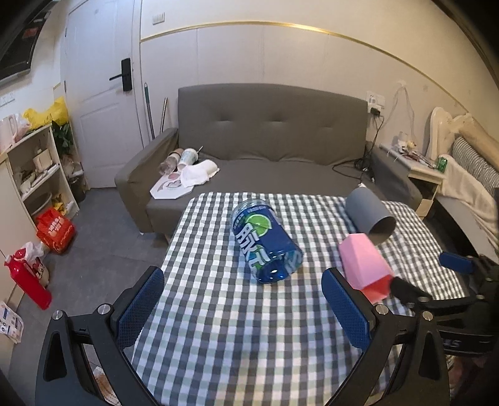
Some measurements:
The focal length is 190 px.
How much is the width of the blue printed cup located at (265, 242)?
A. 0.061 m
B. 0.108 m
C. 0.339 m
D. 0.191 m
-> A
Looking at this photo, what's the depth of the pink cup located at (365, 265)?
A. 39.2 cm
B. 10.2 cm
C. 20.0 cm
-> C
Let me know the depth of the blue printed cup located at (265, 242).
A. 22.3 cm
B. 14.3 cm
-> A
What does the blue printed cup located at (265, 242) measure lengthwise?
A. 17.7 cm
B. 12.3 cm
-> B
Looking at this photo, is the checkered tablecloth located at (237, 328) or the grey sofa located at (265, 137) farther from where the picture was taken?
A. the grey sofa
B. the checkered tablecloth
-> A
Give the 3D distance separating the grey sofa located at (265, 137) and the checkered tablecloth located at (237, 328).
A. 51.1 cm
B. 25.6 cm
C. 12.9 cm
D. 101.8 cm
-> D
